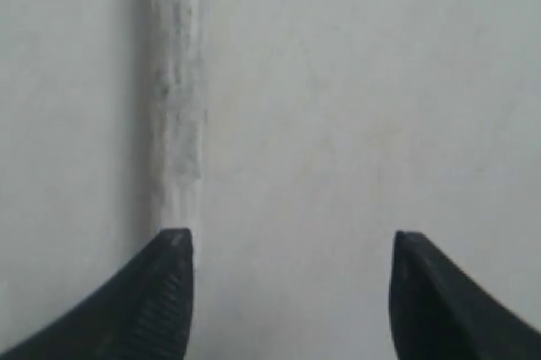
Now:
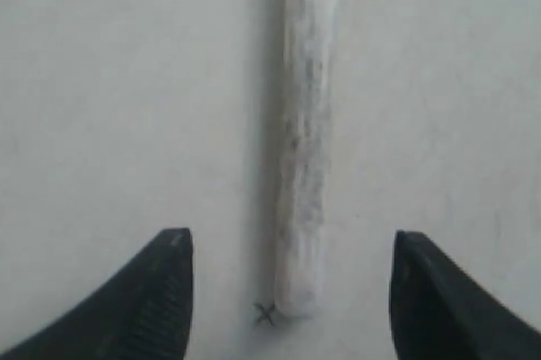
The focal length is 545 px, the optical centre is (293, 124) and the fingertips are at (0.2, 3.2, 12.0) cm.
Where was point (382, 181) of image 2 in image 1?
[262, 132]
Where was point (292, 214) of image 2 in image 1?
[164, 167]
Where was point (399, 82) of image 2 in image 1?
[274, 29]
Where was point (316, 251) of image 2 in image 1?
[191, 205]
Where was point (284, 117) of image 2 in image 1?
[153, 65]
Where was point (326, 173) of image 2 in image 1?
[200, 124]
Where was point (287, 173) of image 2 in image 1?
[158, 124]
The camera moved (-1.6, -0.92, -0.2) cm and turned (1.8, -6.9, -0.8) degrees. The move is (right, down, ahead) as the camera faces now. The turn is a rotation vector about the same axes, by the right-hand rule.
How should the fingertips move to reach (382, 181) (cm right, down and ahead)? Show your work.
In image 1: (262, 132)
Lens distortion: small
Without the rotation = (262, 132) rotated by (-1.8, 6.9, 0.8) degrees = (327, 149)
Parallax in x = 327 - 382 = -55 px
Pixels from centre = 327 - 293 = 34 px
Depth = (focal length · move right - pixels from centre · move ahead) / parallax = (545 · (-1.6) - 34 · (-0.2)) / (-55) = (-872 - (-6.8)) / (-55) = -865.2 / (-55) = 15.7 cm
Right of the camera = (x - centre x) · depth / focal length = (382 - 293) · 15.7 / 545 = 2.6 cm
Down from the camera = (y - centre y) · depth / focal length = (181 - 124) · 15.7 / 545 = 1.6 cm
Offset = (right, down, depth) - fingertips = (2.6, 1.6, 15.7) - (0.2, 3.2, 12.0) = (2.4, -1.6, 3.7) cm
Between the fingers? no
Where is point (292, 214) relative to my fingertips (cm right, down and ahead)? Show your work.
In image 1: (164, 167)
Lens distortion: small
Without the rotation = (164, 167) rotated by (-1.8, 6.9, 0.8) degrees = (231, 182)
Parallax in x = 231 - 292 = -61 px
Pixels from centre = 231 - 293 = -62 px
Depth = (focal length · move right - pixels from centre · move ahead) / parallax = (545 · (-1.6) - (-62) · (-0.2)) / (-61) = (-872 - 12.4) / (-61) = -884.4 / (-61) = 14.5 cm
Right of the camera = (x - centre x) · depth / focal length = (292 - 293) · 14.5 / 545 = 0.0 cm
Down from the camera = (y - centre y) · depth / focal length = (214 - 124) · 14.5 / 545 = 2.4 cm
Offset = (right, down, depth) - fingertips = (0.0, 2.4, 14.5) - (0.2, 3.2, 12.0) = (-0.2, -0.8, 2.5) cm
Between the fingers? no
